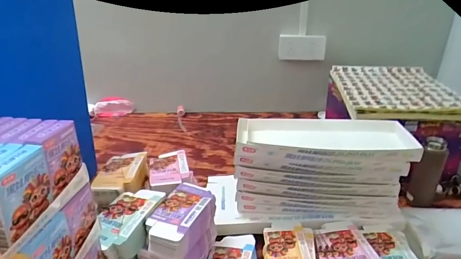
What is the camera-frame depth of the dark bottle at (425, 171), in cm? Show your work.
Edge pixels: (437, 136), (415, 206)
Real size across the line of sight ~ 18.1 cm
Apparent size = sqrt((437 - 415)**2 + (206 - 136)**2) = 73 px
Focal length ~ 320 px
Distance from the camera = focal length * real size / apparent size = 320 * 18.1 / 73 = 79.3 cm
